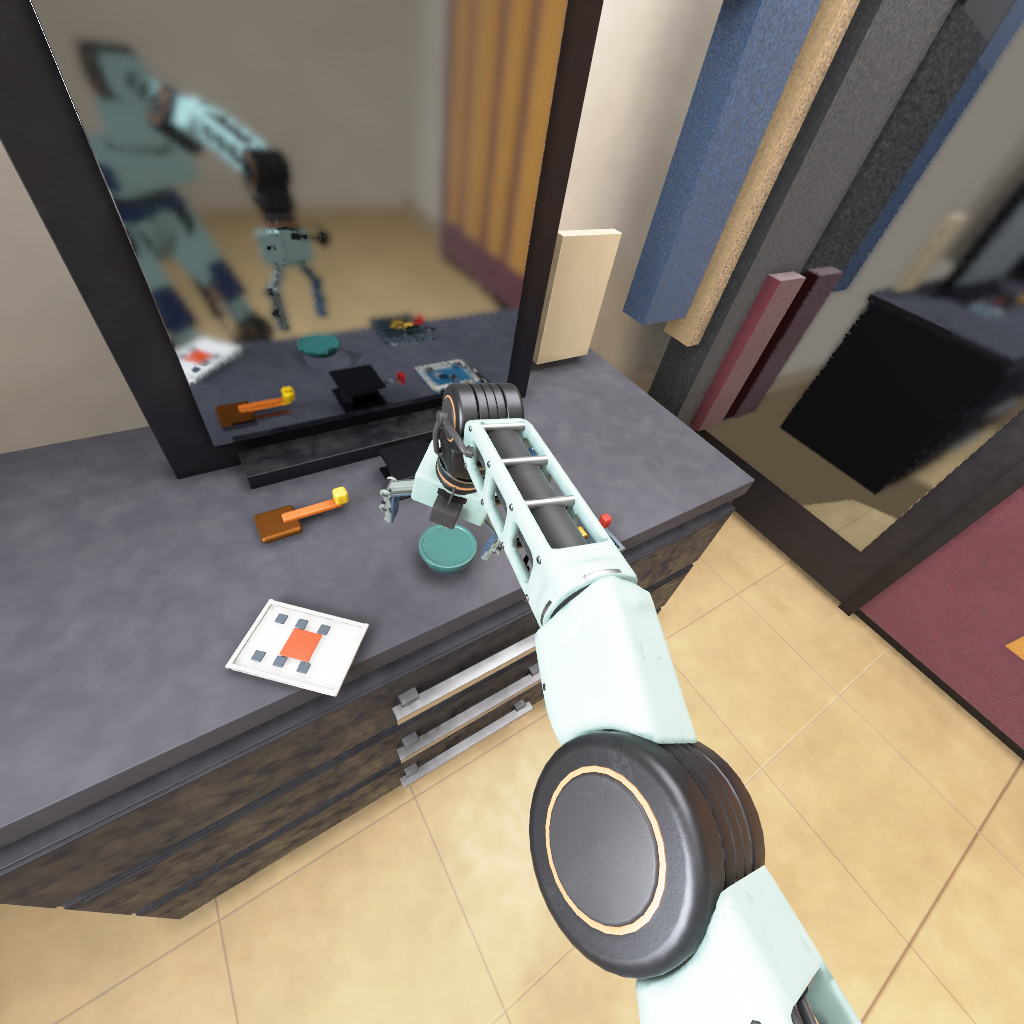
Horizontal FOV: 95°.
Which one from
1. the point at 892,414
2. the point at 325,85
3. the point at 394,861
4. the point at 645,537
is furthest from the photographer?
the point at 892,414

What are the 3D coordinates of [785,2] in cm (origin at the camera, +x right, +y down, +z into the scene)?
(57.7, -107.4, 97.7)

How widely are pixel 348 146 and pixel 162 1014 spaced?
5.057ft

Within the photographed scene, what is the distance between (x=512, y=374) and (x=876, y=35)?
3.812 feet

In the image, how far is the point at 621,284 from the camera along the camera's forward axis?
5.468 feet

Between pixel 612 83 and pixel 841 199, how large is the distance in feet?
2.679

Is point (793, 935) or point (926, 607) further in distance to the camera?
point (926, 607)

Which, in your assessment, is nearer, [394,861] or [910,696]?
[394,861]

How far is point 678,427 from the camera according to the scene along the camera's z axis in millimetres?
1127

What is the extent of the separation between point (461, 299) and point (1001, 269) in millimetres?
1436

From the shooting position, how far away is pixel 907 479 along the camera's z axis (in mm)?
1518

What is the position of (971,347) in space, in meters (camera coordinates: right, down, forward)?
(1.286, -0.460, 1.297)

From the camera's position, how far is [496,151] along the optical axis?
0.692 meters

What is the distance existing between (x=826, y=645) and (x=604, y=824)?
190.8 cm

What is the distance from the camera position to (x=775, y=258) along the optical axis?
1.460 m

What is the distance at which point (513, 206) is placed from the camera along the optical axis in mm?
764

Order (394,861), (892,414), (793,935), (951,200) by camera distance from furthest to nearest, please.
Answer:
1. (892,414)
2. (951,200)
3. (394,861)
4. (793,935)

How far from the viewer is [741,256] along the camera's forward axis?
56.48 inches

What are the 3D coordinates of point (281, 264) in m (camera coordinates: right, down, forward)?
(-0.320, -0.343, 0.643)

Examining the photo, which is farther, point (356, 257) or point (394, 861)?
point (394, 861)

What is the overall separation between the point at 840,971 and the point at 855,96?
2.133 m

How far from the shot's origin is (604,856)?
201 mm

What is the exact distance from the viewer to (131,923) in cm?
97.0
